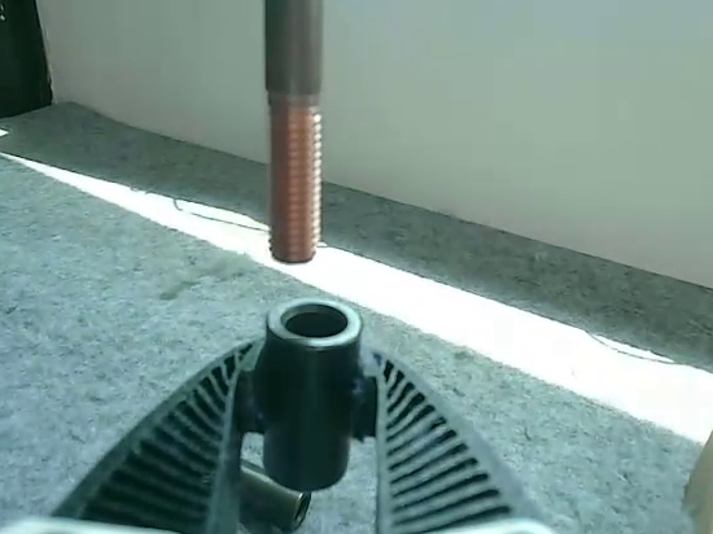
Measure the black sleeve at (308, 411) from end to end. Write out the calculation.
Actual size ≈ 3.8 cm
Endpoints: (304, 298), (312, 490)
Size in pixels = √((312 - 304)² + (490 - 298)²) = 192 px
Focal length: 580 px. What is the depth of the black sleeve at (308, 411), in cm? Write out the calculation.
Depth = focal length · actual size / size in pixels = 580 · 3.8 / 192 = 11.5 cm
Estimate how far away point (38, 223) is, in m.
0.470
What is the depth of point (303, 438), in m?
0.112
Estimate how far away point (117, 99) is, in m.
0.692
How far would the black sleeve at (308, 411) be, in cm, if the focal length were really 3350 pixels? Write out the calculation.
Depth = focal length · actual size / size in pixels = 3350 · 3.8 / 192 = 66.3 cm
